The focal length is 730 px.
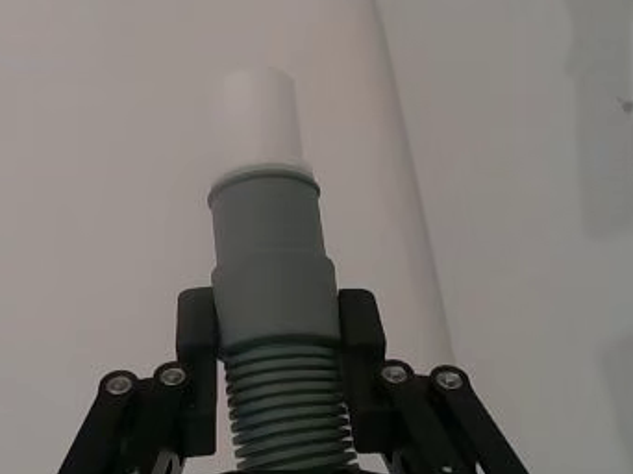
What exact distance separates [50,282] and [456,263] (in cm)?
23.0

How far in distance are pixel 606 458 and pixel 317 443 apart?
0.164m

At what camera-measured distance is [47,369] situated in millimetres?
406

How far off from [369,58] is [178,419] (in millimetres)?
321

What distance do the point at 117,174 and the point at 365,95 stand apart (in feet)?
0.510

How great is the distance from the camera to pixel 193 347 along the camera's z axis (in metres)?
0.148

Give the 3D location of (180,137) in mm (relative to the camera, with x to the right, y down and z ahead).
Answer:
(-86, -62, 451)

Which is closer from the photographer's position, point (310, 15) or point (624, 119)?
point (624, 119)

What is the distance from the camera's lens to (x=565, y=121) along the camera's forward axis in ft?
0.953

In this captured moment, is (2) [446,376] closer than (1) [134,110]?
Yes

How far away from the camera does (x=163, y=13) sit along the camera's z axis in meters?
0.468

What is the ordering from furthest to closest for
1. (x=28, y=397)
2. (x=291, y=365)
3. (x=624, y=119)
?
(x=28, y=397) > (x=624, y=119) > (x=291, y=365)

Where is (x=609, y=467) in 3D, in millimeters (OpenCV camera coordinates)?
(103, 82, 267)

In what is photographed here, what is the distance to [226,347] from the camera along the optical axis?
0.490ft

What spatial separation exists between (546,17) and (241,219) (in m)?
0.200

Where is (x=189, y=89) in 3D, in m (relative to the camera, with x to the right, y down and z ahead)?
(-0.081, -0.094, 0.460)

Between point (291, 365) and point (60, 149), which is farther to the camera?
point (60, 149)

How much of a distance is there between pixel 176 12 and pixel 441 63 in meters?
0.199

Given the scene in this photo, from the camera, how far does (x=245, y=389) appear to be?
5.82 inches

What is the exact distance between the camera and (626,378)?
26.2cm

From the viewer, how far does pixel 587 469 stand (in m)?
0.277

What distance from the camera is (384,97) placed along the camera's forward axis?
40.9 cm

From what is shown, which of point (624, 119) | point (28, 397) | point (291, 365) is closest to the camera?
point (291, 365)
